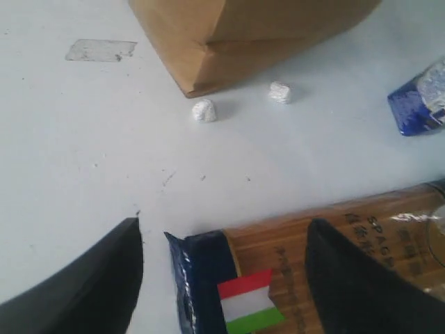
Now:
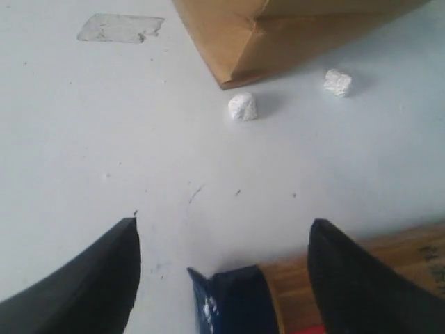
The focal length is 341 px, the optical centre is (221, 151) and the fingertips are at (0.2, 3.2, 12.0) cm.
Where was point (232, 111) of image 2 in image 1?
[195, 114]
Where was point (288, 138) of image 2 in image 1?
[242, 135]
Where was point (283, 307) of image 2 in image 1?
[239, 257]
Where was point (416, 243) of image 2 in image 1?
[344, 211]
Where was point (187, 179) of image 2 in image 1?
[160, 168]
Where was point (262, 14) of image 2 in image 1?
[211, 40]
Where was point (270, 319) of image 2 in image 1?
[229, 265]
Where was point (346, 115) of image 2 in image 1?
[288, 117]
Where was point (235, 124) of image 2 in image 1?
[198, 125]
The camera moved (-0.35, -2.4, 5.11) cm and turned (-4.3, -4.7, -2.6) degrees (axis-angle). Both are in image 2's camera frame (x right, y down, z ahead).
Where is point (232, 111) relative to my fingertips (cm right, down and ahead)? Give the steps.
Match in image 1: (195, 114)
Lens distortion: small
With the camera's turn undone = (195, 114) rotated by (4.3, 4.7, 2.6) degrees = (225, 87)
Shift in y = 87 − 111 = -24 px
Pixels from centre = 87 − 151 = -64 px
Depth = (focal length × move down − pixels from centre × move ahead) / shift = (341 × (-2.4) − (-64) × 5.11) / (-24) = (-818.4 − (-327.04)) / (-24) = -491.36 / (-24) = 20.5 cm
Right of the camera = (x − centre x) × depth / focal length = (232 − 221) × 20.5 / 341 = 0.7 cm
Down from the camera = (y − centre y) × depth / focal length = (111 − 151) × 20.5 / 341 = -2.4 cm
Offset = (right, down, depth) − fingertips = (0.7, -2.4, 20.5) − (0.2, 3.2, 12.0) = (0.5, -5.6, 8.5) cm
If I closed now, would that point be between the fingertips? no
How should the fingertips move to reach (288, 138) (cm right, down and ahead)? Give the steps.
Match in image 1: (242, 135)
Lens distortion: small
With the camera's turn undone = (242, 135) rotated by (4.3, 4.7, 2.6) degrees = (272, 111)
Shift in y = 111 − 138 = -27 px
Pixels from centre = 111 − 151 = -40 px
Depth = (focal length × move down − pixels from centre × move ahead) / shift = (341 × (-2.4) − (-40) × 5.11) / (-27) = (-818.4 − (-204.4)) / (-27) = -614 / (-27) = 22.7 cm
Right of the camera = (x − centre x) × depth / focal length = (288 − 221) × 22.7 / 341 = 4.5 cm
Down from the camera = (y − centre y) × depth / focal length = (138 − 151) × 22.7 / 341 = -0.9 cm
Offset = (right, down, depth) − fingertips = (4.5, -0.9, 22.7) − (0.2, 3.2, 12.0) = (4.3, -4.1, 10.7) cm
If I closed now, would that point be between the fingertips? no
